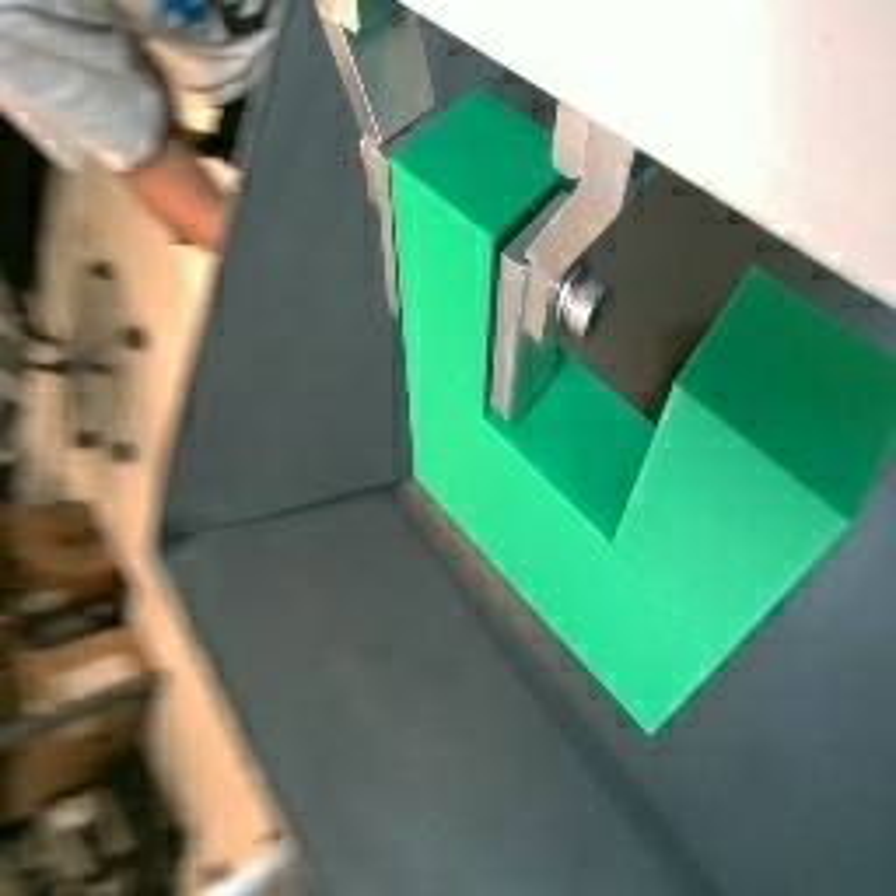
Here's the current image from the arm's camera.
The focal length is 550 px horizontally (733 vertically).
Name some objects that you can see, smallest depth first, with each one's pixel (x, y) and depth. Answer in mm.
- cardboard box: [96, 691], 1832 mm
- cardboard box: [61, 554], 2308 mm

